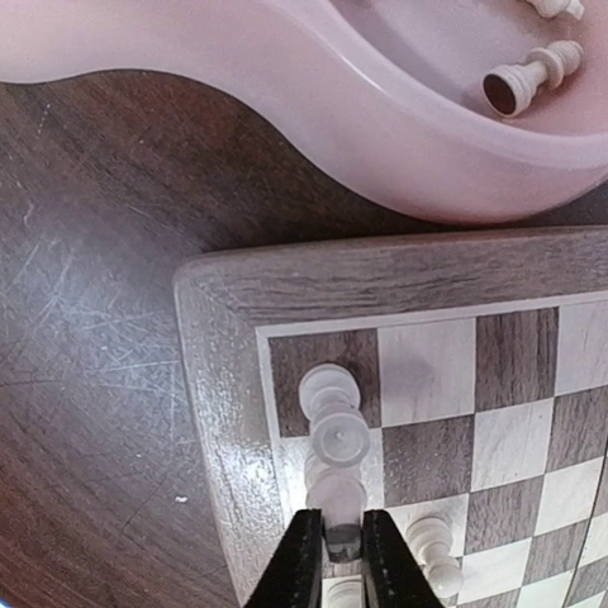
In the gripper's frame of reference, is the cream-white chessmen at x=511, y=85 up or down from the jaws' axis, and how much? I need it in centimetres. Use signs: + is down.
-10.2
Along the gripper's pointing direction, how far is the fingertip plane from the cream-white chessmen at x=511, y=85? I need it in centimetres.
6.5
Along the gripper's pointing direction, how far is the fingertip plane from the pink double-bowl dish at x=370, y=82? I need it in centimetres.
3.1
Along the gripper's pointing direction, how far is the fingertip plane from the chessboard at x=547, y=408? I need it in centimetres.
4.1
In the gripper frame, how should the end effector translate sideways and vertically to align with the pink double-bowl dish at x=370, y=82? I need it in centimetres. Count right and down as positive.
[+0.6, -9.6]
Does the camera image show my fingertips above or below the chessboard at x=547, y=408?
below
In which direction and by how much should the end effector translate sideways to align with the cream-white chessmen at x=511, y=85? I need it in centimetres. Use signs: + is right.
+5.1
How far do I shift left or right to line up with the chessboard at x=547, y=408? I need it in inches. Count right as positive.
+2.7
